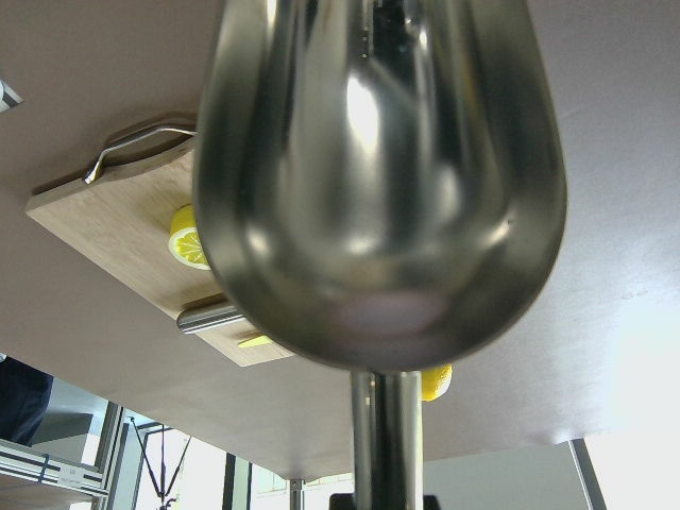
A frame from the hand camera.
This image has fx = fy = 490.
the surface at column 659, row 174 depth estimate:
41.1 cm
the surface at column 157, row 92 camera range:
32.3 cm
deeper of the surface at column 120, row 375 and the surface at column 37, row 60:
the surface at column 120, row 375
